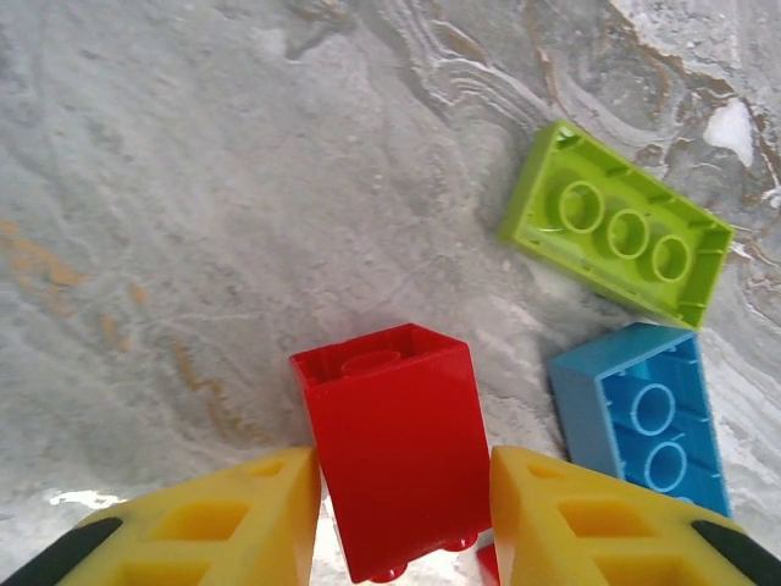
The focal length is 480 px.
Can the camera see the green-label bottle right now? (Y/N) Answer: N
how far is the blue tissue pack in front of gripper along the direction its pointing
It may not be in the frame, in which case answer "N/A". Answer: N/A
How far does the TCP still need to travel forward to reach the level of the blue brick? It may not be in the frame, in which case answer "N/A". Answer: 3 centimeters
Point to a red brick, then give the depth in centimeters. It may not be in the frame, in which case answer "N/A". Answer: [391, 452], 8 centimeters
